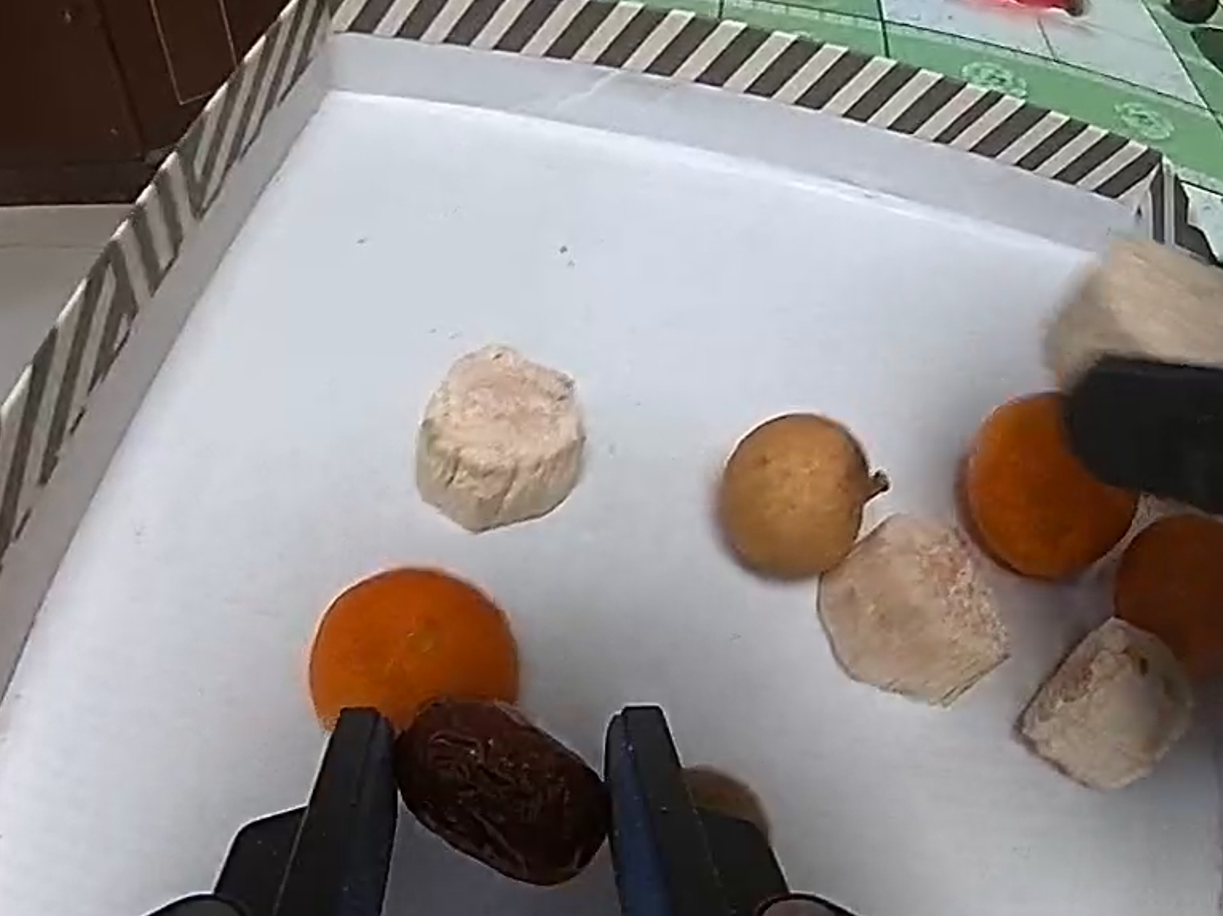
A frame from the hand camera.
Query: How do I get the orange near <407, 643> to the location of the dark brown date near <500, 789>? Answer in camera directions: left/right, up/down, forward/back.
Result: Right 1 cm, down 1 cm and back 2 cm
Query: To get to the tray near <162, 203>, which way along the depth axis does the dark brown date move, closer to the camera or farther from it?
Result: Farther
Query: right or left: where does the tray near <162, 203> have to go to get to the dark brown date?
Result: Right
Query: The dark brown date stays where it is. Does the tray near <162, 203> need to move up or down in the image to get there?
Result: Down
